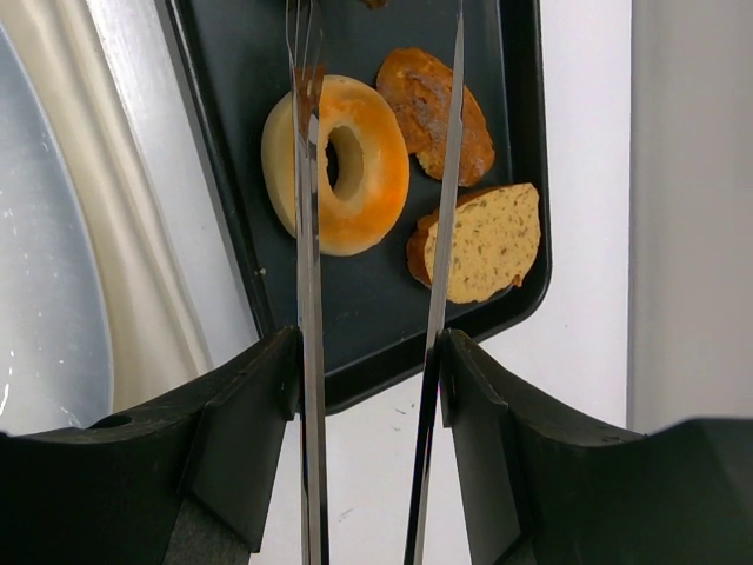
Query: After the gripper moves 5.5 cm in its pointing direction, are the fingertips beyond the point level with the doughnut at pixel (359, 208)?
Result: no
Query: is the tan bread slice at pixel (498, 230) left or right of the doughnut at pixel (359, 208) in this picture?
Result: right
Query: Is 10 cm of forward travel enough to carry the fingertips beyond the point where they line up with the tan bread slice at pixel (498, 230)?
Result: no
